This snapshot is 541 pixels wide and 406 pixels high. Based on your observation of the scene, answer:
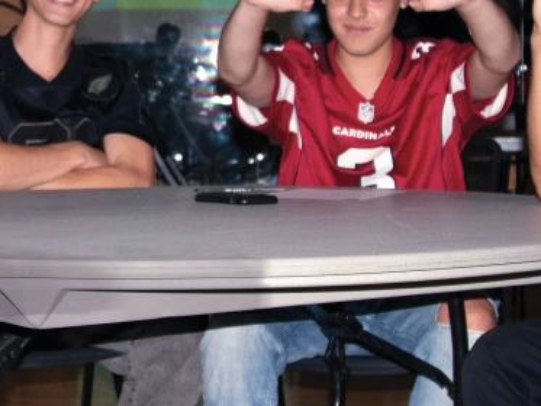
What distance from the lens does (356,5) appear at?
8.47ft

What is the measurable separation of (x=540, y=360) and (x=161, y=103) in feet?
15.7

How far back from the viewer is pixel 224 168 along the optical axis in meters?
6.39

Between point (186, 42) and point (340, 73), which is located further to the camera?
point (186, 42)

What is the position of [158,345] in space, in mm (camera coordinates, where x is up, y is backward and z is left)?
(-241, -2139, 188)

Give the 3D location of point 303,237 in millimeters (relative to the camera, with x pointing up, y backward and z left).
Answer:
(-40, -1474, -40)

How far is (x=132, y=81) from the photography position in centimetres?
279

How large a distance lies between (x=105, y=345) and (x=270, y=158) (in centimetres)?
91

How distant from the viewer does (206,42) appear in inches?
248

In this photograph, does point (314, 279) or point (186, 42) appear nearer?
point (314, 279)

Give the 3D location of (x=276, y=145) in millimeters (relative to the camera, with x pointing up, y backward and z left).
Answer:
(132, -2879, -14)

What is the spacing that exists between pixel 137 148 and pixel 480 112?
74 cm

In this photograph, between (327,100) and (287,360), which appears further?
(327,100)

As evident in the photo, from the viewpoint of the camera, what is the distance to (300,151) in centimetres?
265

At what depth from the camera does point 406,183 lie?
2579 millimetres

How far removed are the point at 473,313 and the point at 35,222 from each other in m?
0.84

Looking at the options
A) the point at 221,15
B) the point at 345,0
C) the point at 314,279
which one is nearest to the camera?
the point at 314,279

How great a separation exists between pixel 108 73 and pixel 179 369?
87 centimetres

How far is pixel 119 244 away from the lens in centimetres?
140

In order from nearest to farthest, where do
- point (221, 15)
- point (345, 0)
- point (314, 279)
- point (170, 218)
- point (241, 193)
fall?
point (314, 279) → point (170, 218) → point (241, 193) → point (345, 0) → point (221, 15)

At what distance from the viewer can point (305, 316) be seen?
2.15 metres

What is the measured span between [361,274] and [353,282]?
0.04 feet

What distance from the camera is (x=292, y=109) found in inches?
105
